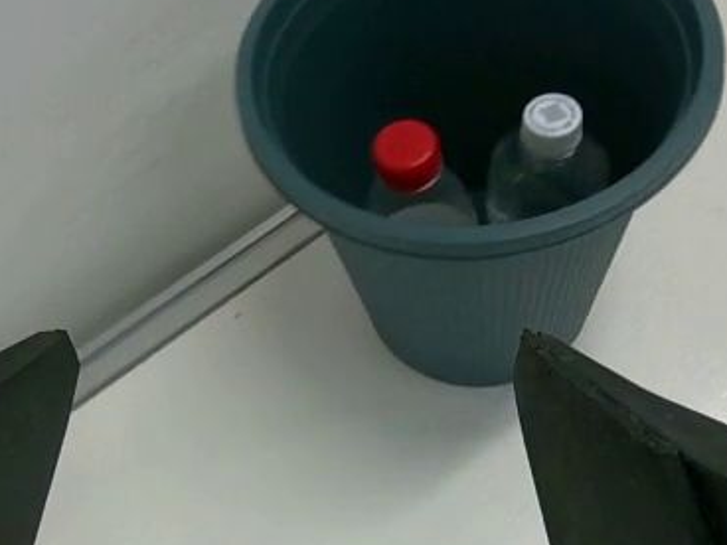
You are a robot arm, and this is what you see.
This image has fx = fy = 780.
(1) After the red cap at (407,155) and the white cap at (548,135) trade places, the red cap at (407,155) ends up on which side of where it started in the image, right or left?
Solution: right
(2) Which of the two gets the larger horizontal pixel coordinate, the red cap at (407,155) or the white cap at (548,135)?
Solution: the white cap
